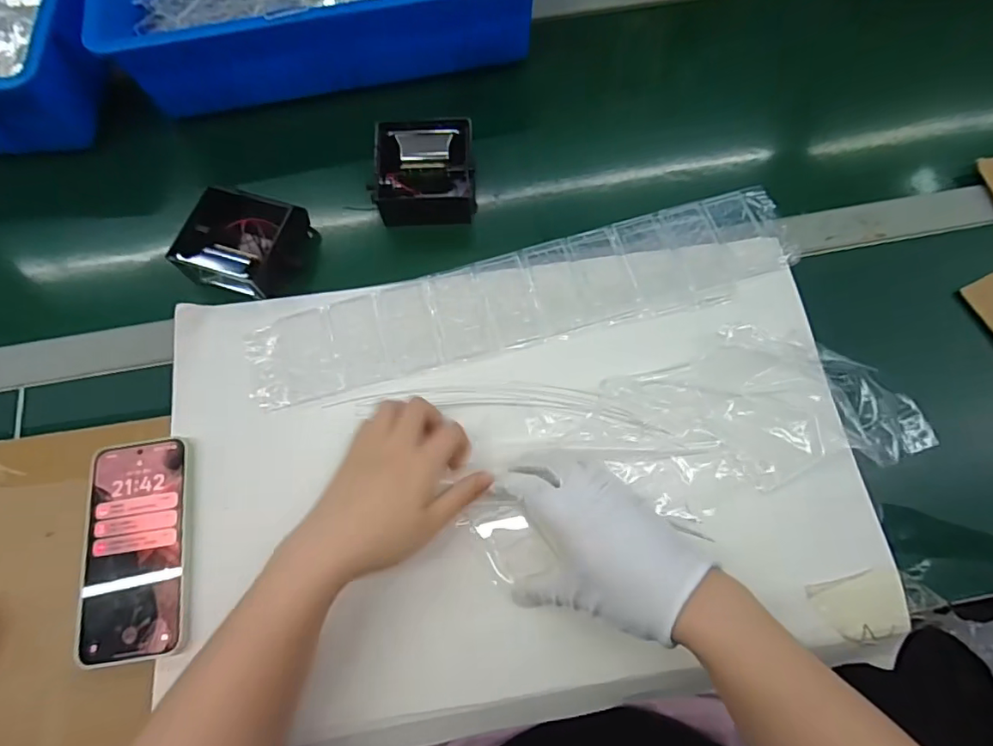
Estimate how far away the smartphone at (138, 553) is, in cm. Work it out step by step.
Edges: (143, 442), (129, 663)
Physical span across the line of sight ≈ 16.4 cm
Span in pixels = √((143 - 129)² + (663 - 442)²) = 221 px
Focal length ≈ 520 px
Depth = focal length · physical span / span in pixels = 520 · 16.4 / 221 = 38.6 cm
